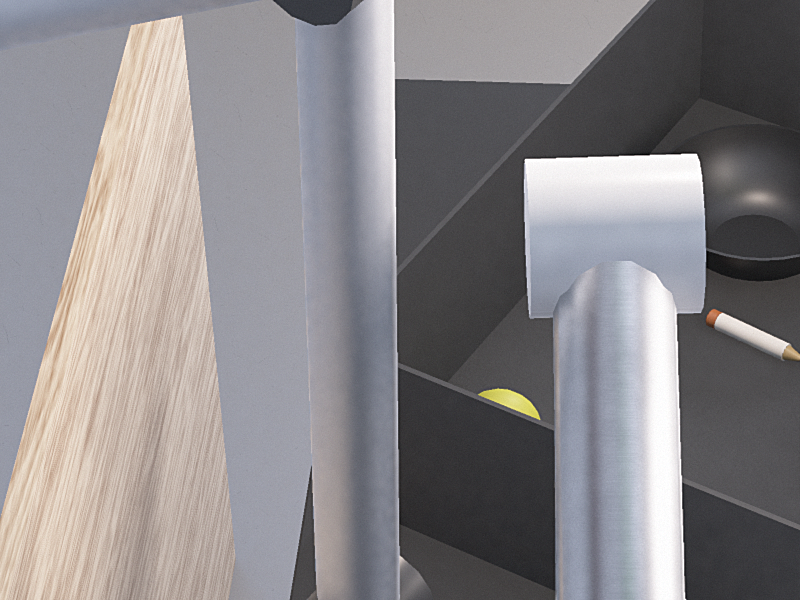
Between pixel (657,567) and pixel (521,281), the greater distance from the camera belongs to pixel (521,281).
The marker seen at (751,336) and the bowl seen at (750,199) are 0.18 meters apart.
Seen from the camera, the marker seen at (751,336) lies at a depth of 2.50 meters.
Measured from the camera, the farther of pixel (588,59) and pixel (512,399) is pixel (588,59).
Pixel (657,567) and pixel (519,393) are 0.70 meters apart.
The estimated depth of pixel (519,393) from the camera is 2.47 meters.
